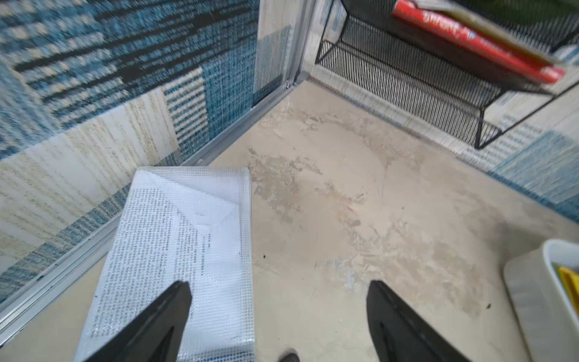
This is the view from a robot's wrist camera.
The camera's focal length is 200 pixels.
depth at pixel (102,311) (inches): 7.7
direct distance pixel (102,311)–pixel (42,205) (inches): 5.1
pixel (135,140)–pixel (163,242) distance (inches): 5.4
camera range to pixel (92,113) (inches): 8.5
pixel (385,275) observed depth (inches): 10.5
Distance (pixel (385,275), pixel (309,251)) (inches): 4.1
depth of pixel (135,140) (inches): 10.8
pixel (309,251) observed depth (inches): 10.6
